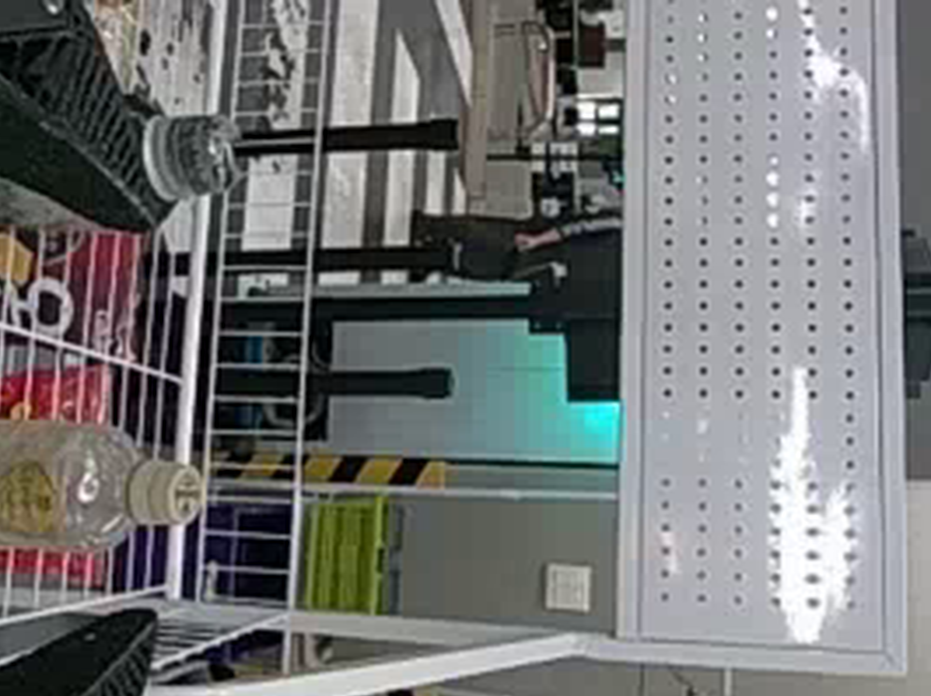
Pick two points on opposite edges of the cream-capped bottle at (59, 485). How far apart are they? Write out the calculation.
Actual size: about 6.1 cm
Edges: (59, 421), (59, 550)
Size in the image = 550 - 421 = 129 px
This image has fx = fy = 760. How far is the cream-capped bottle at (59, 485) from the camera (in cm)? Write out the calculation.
Depth = focal length * actual size / size in the image = 760 * 6.1 / 129 = 35.9 cm
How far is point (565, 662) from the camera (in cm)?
210.6
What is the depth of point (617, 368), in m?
1.548
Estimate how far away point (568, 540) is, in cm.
215.3
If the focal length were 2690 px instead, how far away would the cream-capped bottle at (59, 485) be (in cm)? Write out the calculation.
Depth = focal length * actual size / size in the image = 2690 * 6.1 / 129 = 127.2 cm
